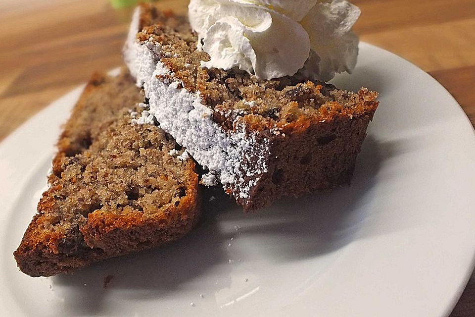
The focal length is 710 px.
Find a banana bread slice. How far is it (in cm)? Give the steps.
Position in the image: (247, 116)
Edges: (124, 52), (352, 171)
Span in pixels = √((352 − 124)² + (171 − 52)²) = 257 px
Physical span ≈ 9.5 cm
Depth = focal length × physical span ÷ span in pixels = 710 × 9.5 ÷ 257 = 26.2 cm
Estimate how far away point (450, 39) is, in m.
0.35
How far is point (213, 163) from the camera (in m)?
0.27
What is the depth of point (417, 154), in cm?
25.7
